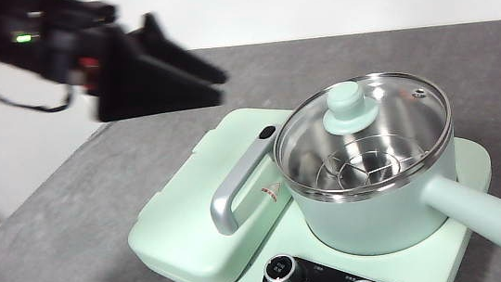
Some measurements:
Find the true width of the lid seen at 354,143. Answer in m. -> 0.098 m
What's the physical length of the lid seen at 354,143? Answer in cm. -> 15.0 cm
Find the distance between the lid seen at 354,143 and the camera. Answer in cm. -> 36.8 cm
